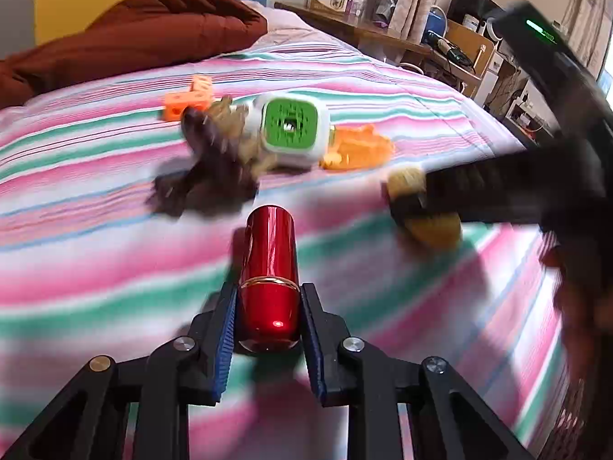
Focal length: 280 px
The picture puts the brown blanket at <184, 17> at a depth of 28.4 centimeters.
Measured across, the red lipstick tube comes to 2.4 centimeters.
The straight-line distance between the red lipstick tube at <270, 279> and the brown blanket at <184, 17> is 35.2 centimeters.
